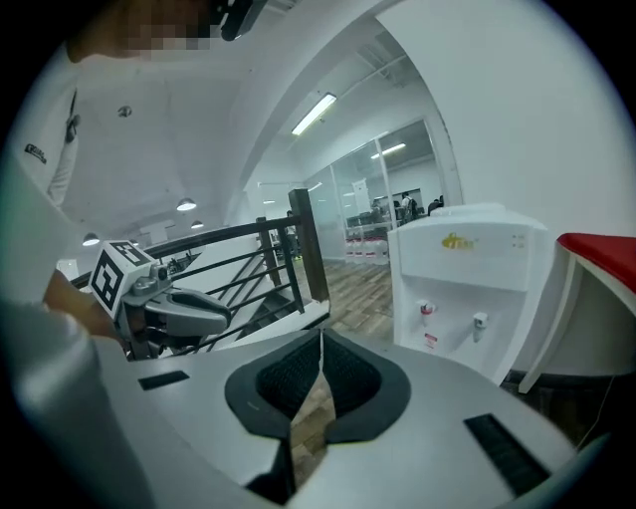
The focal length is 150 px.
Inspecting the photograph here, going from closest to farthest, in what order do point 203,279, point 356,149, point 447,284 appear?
point 447,284, point 203,279, point 356,149

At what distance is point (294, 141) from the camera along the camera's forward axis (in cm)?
324.5

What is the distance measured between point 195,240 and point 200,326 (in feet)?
2.913

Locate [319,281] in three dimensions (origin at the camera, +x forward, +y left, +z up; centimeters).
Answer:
(148.1, -2.0, -26.8)

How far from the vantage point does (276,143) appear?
10.026ft

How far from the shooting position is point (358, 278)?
2249 mm

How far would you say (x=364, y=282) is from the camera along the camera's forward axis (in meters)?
2.068

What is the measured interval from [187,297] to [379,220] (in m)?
2.941

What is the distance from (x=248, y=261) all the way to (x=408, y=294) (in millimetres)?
2604

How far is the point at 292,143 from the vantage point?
328.2 centimetres

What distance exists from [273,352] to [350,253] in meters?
3.209

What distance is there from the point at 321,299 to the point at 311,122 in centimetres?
291.7

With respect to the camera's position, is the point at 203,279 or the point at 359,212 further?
the point at 359,212

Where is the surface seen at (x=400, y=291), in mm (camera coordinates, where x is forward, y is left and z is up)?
(326, -197, -88)

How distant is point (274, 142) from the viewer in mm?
3008

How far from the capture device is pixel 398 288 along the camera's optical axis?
1.082ft

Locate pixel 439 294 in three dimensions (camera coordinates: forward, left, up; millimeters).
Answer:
(267, -263, -85)

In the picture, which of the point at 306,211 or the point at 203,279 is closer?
the point at 306,211

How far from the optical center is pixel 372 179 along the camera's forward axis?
8.383 ft

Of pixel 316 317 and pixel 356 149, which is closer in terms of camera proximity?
pixel 316 317

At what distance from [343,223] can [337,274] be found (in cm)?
125.5

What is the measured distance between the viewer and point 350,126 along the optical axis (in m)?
2.405

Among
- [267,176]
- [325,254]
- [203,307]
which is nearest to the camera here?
[203,307]
